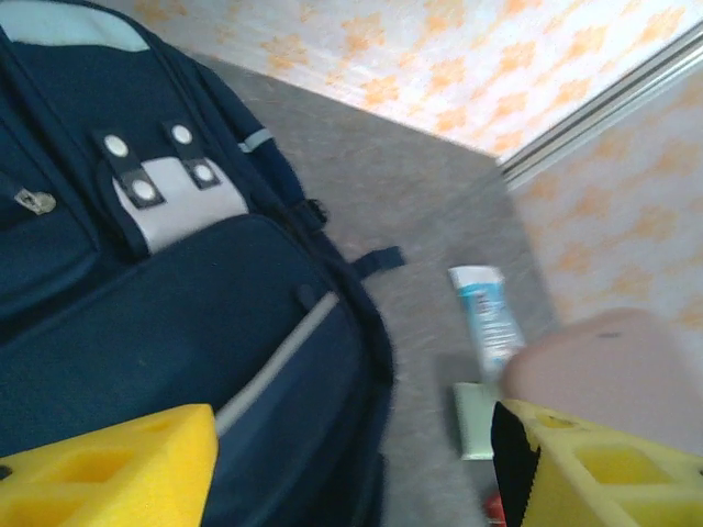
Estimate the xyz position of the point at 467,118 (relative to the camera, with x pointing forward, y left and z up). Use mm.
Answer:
(670, -189, 228)

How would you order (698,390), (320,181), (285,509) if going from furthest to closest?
(320,181) > (285,509) > (698,390)

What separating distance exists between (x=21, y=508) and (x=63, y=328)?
18.5 centimetres

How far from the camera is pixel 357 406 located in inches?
12.65

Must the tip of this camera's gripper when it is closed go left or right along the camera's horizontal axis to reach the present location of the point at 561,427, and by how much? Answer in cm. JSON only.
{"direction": "right", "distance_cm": 3.7}

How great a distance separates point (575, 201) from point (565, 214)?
0.027 meters

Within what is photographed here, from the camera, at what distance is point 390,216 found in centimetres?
54.1

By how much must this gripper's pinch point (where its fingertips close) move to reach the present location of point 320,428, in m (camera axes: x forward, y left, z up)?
(0.196, 0.019, -0.076)

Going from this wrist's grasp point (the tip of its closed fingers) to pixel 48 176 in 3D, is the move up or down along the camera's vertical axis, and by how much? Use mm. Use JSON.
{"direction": "up", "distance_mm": 85}

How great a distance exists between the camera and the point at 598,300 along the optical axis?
0.680m

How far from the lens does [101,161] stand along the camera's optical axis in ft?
0.886

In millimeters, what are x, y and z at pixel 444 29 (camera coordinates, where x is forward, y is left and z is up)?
(511, -117, 281)

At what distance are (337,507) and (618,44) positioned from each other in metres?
0.666

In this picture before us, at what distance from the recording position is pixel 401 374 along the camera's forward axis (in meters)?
0.446

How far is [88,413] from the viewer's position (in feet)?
0.694

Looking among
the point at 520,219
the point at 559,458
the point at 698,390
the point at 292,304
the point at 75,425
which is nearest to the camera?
the point at 559,458

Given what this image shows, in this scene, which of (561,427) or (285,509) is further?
(285,509)

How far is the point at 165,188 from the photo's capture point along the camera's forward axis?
0.303 metres

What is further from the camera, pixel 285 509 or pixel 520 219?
pixel 520 219

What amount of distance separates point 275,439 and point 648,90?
70.1 centimetres

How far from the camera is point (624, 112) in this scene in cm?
65.6

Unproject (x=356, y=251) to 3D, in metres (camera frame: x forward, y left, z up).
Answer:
(0.482, -0.011, 0.014)

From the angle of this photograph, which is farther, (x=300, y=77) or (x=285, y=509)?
(x=300, y=77)

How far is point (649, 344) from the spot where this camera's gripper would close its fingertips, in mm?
146

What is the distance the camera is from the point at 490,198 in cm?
70.5

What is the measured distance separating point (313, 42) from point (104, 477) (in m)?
0.512

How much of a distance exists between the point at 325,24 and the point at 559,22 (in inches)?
11.60
